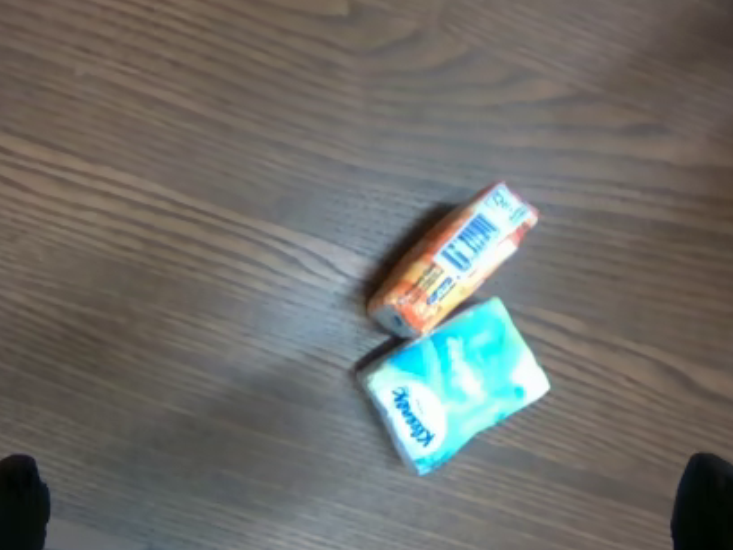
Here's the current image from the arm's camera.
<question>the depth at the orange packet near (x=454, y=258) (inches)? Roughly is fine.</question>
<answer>10in.</answer>
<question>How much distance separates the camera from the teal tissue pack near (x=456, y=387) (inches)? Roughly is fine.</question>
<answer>10in.</answer>
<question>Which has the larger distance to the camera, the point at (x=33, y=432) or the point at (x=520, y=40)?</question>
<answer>The point at (x=520, y=40).</answer>
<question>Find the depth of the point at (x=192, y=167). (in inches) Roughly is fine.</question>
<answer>11in.</answer>
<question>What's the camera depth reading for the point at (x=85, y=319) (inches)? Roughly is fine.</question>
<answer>10in.</answer>
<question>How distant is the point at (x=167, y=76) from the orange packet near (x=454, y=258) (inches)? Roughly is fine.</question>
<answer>7in.</answer>
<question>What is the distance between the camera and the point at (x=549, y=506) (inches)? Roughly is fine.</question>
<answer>12in.</answer>
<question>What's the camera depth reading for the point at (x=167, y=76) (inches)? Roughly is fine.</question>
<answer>11in.</answer>
